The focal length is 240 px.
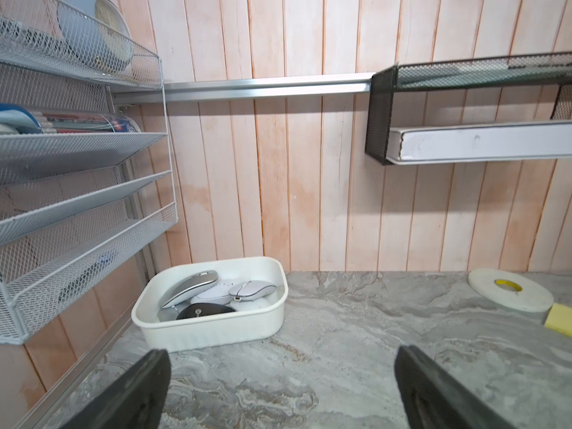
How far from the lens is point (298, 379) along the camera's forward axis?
0.317 metres

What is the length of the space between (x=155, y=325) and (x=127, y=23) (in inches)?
20.37

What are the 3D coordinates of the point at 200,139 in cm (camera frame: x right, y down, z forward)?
(-18.7, -15.1, 52.3)

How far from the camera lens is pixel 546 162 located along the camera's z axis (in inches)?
20.13

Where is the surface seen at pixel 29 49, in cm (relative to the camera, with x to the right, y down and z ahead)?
(-29.0, -17.6, 27.1)

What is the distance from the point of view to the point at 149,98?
469 millimetres

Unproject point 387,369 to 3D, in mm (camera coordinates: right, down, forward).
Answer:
(138, 197, 325)

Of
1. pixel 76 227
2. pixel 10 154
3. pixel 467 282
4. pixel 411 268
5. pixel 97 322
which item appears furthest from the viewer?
pixel 411 268

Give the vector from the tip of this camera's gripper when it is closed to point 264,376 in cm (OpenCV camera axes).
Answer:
(-2.9, 15.5, 23.0)

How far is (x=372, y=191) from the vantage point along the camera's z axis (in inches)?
21.28

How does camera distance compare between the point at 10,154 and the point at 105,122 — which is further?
the point at 105,122

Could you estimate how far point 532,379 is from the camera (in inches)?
11.92

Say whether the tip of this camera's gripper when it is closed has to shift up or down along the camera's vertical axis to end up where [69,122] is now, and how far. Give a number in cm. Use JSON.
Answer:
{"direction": "up", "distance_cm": 17.1}

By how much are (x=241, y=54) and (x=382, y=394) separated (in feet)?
1.831

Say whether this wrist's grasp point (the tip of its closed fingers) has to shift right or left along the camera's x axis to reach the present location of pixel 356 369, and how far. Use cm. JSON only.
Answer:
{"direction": "right", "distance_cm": 9.7}

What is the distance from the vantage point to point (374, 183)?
21.07 inches

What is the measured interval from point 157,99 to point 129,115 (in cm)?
9.1

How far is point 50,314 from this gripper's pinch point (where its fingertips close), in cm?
29.8

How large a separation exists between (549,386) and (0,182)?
2.366ft

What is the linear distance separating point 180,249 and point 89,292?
0.645 feet

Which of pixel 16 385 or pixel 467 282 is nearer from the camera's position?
pixel 16 385

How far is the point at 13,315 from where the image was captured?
0.694 ft

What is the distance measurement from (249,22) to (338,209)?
1.264ft

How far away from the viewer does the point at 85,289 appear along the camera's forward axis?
11.59 inches

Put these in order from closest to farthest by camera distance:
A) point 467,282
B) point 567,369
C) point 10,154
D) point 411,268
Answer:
1. point 10,154
2. point 567,369
3. point 467,282
4. point 411,268

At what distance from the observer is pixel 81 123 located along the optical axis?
13.65 inches
